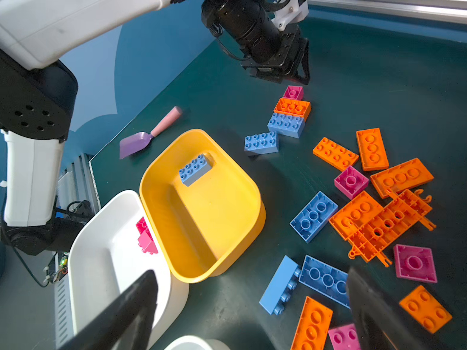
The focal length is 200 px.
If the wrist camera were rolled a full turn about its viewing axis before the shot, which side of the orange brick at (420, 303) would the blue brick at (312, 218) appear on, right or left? left
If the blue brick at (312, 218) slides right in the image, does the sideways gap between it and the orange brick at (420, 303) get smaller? yes
